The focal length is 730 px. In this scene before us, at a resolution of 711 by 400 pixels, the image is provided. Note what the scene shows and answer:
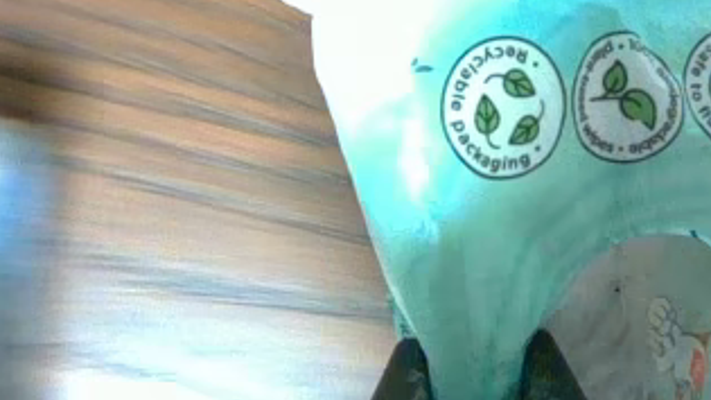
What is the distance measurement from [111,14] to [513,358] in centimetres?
10.1

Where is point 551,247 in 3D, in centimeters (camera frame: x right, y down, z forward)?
(2.5, 0.6, 9.1)

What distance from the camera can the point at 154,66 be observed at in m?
0.144

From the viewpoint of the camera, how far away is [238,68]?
0.469ft

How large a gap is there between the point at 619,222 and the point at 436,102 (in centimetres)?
2.9

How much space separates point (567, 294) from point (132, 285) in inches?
3.45

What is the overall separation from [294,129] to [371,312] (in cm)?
3.8

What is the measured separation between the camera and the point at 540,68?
0.088 metres

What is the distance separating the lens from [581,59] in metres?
0.088

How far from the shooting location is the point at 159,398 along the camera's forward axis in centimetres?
14.8

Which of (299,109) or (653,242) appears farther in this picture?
(299,109)

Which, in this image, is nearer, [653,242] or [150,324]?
[653,242]

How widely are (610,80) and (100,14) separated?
9.9 cm

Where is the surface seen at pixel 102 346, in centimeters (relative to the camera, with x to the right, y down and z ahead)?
(-4.7, 2.7, 14.8)

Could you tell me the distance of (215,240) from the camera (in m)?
0.145

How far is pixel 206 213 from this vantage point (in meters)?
0.145

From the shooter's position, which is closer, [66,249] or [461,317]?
[461,317]

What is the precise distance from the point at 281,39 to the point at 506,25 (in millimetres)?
63

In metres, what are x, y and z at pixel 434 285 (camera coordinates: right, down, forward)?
(0.010, 0.011, 0.092)

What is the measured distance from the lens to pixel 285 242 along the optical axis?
145mm

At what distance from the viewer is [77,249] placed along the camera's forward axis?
0.482 feet
